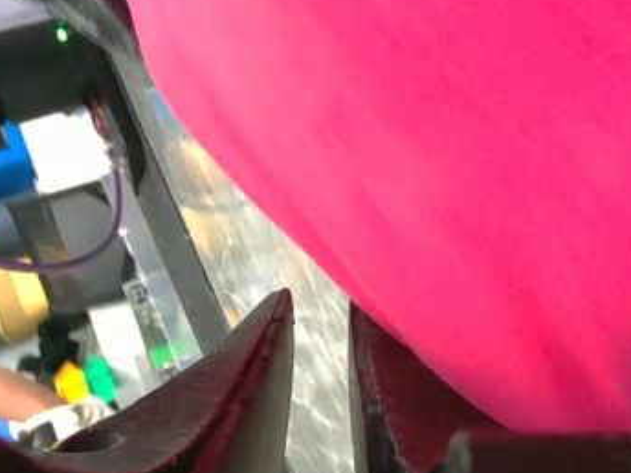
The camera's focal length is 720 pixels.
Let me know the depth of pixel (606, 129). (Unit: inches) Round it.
It's roughly 3in from the lens.
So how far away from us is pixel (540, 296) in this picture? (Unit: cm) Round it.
It's about 9cm away.
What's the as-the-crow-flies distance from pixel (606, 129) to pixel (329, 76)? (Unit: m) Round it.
0.05m
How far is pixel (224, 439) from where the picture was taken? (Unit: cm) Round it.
It's roughly 8cm from the lens.
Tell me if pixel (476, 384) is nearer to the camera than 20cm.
yep
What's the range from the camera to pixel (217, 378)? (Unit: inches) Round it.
Maybe 4in.
